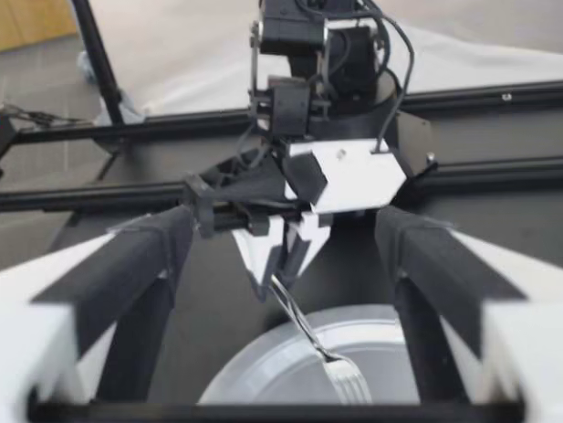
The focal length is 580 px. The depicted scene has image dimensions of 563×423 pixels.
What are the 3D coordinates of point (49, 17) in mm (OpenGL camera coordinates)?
(-1378, 1152, -3457)

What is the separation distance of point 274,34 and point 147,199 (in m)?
0.350

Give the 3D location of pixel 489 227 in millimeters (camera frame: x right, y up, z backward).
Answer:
(201, -16, -563)

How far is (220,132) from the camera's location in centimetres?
80.3

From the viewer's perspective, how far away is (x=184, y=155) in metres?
0.763

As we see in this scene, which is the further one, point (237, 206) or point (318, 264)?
point (318, 264)

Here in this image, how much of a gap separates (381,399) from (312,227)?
13.6 cm

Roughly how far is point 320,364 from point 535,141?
395mm

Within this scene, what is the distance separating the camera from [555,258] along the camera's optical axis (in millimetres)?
518

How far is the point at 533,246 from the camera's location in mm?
533

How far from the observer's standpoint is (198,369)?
0.472 m

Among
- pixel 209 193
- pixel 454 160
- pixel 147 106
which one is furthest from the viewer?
pixel 147 106

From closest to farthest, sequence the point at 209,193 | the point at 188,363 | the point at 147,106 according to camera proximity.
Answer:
the point at 209,193 → the point at 188,363 → the point at 147,106

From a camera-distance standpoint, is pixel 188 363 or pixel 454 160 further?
pixel 454 160

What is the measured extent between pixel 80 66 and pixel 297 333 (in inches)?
113.22

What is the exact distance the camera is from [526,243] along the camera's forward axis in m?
0.538

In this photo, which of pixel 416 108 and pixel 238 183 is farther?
pixel 416 108

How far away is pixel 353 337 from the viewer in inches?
18.47

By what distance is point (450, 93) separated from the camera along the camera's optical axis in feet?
2.494

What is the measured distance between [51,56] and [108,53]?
9.411 ft

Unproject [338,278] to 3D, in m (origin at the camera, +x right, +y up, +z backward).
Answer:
(0.053, -0.061, -0.535)

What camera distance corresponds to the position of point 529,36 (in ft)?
2.828

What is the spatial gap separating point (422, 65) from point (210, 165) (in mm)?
386
